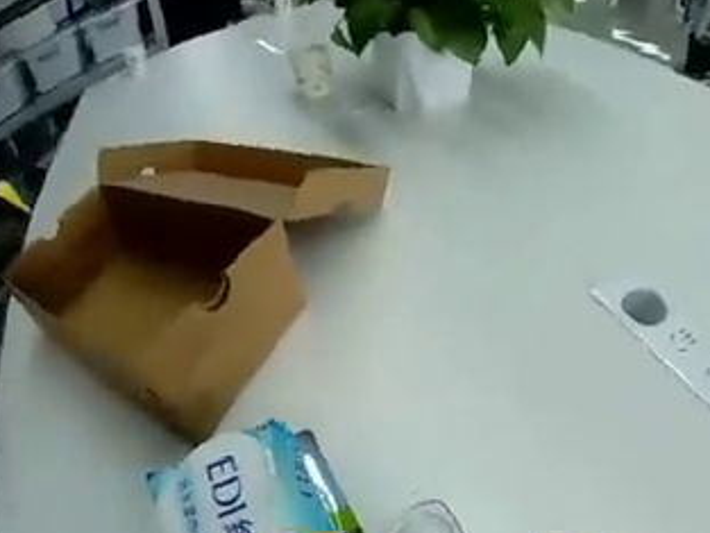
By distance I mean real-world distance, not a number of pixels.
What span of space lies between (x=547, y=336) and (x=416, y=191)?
23.2 cm

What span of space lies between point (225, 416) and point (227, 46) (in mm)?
1212

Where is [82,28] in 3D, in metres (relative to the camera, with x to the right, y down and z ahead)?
(-1.307, -1.115, 1.768)

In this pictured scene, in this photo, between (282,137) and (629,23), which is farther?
(629,23)

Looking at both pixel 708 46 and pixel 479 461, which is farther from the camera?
pixel 708 46

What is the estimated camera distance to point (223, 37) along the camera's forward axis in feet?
4.541

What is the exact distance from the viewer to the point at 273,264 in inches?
13.89

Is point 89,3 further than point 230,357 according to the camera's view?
Yes

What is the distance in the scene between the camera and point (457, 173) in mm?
529

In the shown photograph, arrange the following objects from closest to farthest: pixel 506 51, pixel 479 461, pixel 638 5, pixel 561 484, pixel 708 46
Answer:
pixel 561 484
pixel 479 461
pixel 506 51
pixel 708 46
pixel 638 5

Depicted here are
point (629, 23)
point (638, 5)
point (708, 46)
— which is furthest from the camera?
point (638, 5)

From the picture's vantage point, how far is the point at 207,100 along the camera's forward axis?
0.884 metres

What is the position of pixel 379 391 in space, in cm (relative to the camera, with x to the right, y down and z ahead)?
(1.7, 8.9, 33.3)

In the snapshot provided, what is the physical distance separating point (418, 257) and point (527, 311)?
114 millimetres

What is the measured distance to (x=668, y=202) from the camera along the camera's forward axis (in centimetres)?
44.0

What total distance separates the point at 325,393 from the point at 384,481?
8.3cm

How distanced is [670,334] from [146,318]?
466 mm

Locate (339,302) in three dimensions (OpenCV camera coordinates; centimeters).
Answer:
(-1.3, 3.1, 40.6)

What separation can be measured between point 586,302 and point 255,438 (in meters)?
0.275

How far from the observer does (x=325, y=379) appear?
0.350m

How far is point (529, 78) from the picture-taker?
733 mm

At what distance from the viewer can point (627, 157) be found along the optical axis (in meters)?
0.516

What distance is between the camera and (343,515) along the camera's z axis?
26.6cm
